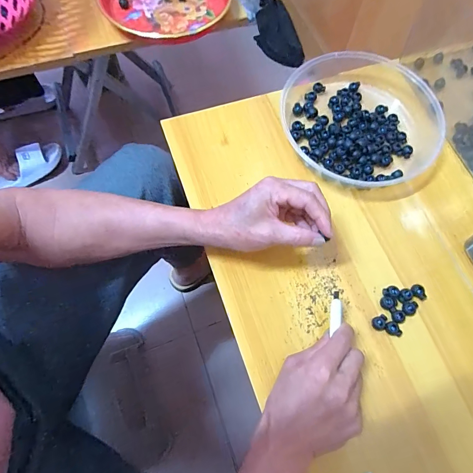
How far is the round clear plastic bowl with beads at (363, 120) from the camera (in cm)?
48.2
